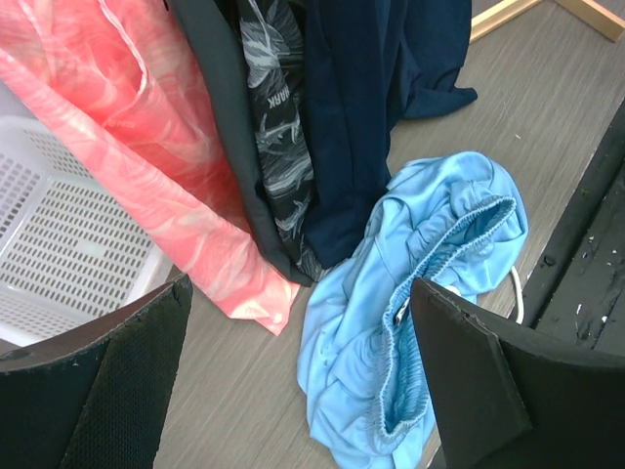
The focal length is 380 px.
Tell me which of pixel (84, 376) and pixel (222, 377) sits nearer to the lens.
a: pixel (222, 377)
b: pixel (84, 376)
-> b
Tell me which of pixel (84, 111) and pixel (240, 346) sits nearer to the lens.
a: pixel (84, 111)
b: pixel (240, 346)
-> a
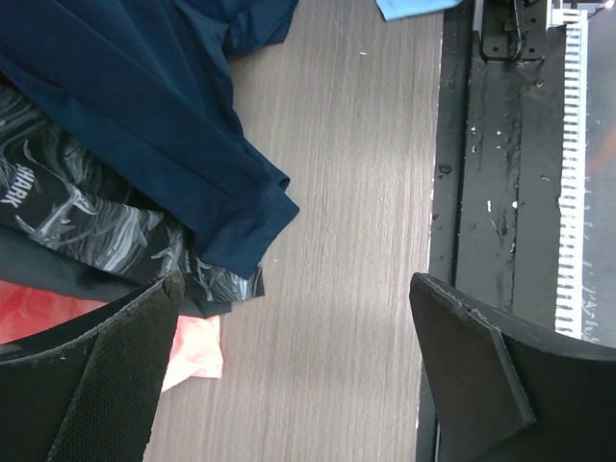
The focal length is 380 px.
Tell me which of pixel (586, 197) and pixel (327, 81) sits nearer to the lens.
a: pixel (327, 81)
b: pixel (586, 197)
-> b
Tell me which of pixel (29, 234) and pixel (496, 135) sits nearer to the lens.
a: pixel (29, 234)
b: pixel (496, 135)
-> a
